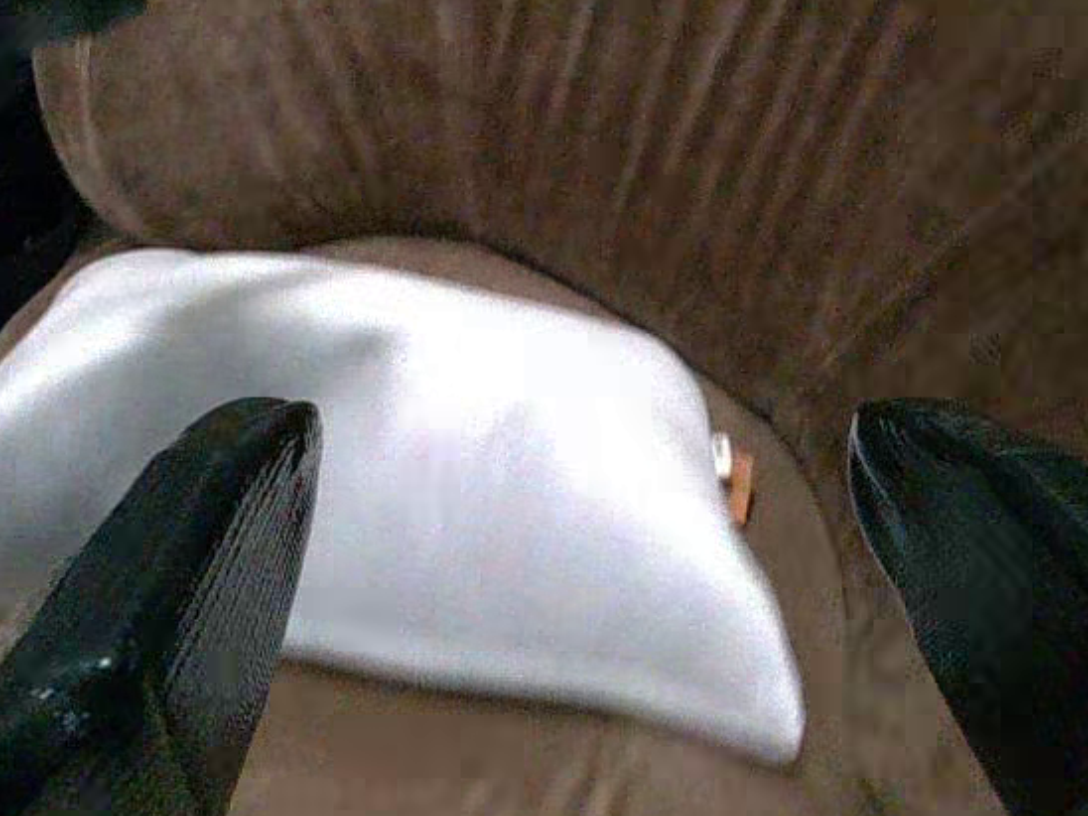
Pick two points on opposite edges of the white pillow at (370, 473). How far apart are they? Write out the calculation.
Physical size ~ 21.1 cm
Opposite edges: (334, 664), (408, 276)
Size in the image = sqrt((408 - 334)**2 + (664 - 276)**2) = 395 px
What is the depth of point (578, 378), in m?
0.434
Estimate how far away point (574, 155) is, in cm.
58.6
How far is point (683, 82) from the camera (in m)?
0.527
